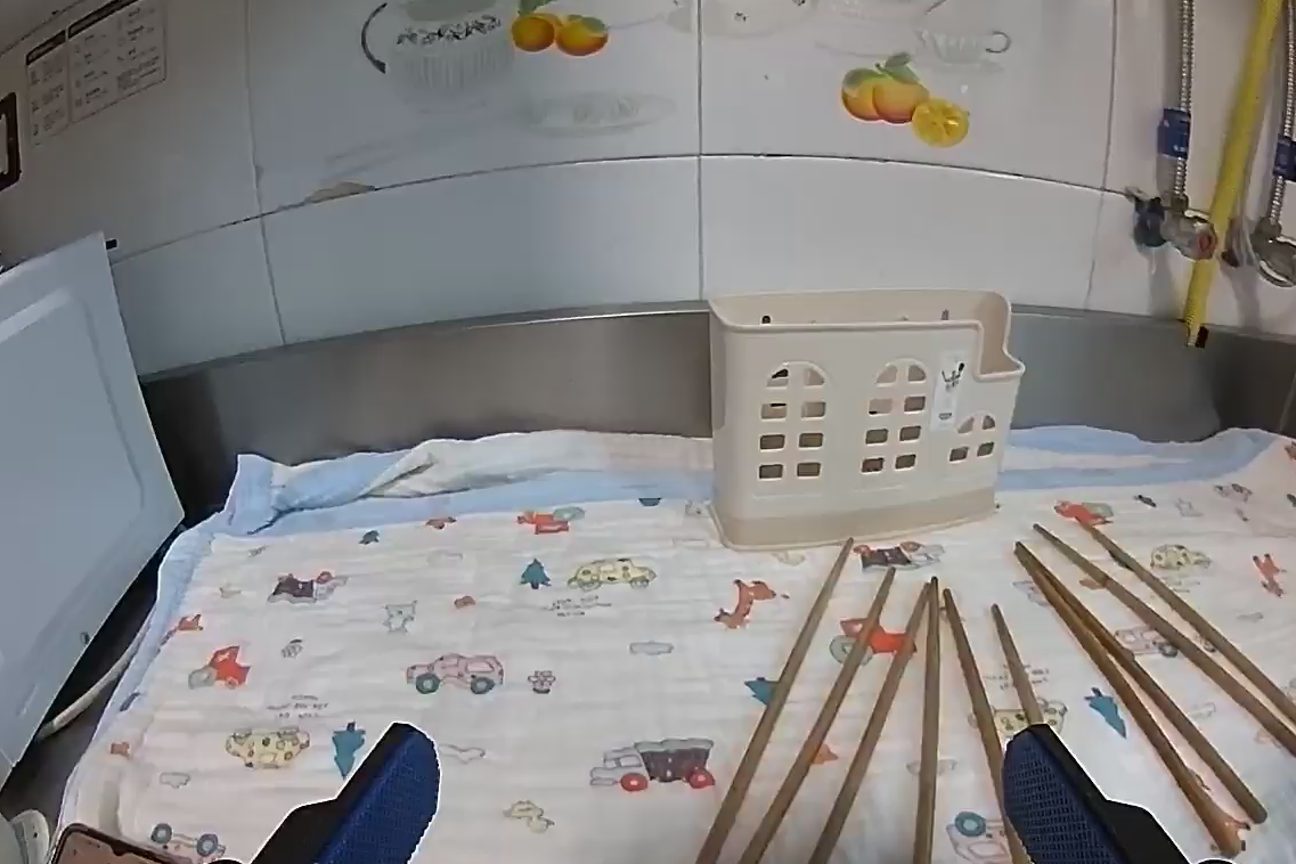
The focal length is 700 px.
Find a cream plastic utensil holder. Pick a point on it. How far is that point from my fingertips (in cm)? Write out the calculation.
Where the fingertips would meet: pixel (719, 717), depth ≈ 13.1 cm
Cream plastic utensil holder: pixel (861, 410), depth ≈ 38.7 cm
Forward = object depth - fingertip depth = 38.7 - 13.1 = 25.6 cm
Right of the fingertips ≈ 7.9 cm
Down from the fingertips ≈ -10.4 cm
Distance = √(forward² + right² + down²) = √(25.6² + 7.9² + (-10.4)²) = 28.7 cm
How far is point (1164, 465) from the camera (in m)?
0.527
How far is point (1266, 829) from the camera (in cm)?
23.7
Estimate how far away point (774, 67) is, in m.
0.404
